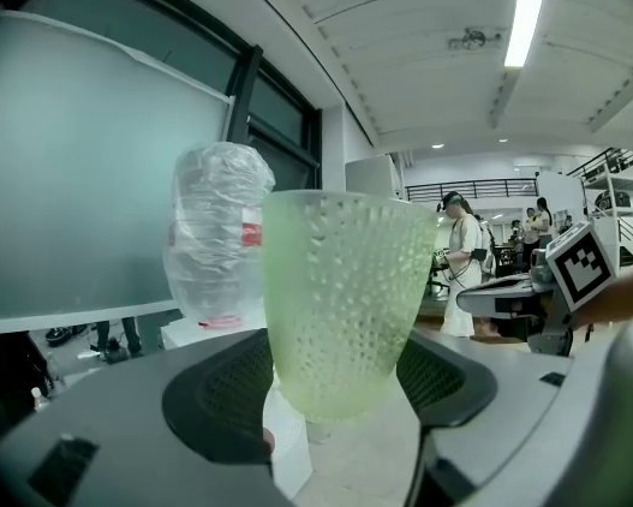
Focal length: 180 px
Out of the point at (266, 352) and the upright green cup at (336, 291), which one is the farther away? The point at (266, 352).
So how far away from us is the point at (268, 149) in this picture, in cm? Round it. 127 cm.
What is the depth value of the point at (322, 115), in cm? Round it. 168 cm.
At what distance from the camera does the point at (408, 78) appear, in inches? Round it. 53 in.
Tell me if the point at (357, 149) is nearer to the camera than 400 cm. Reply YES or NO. YES.
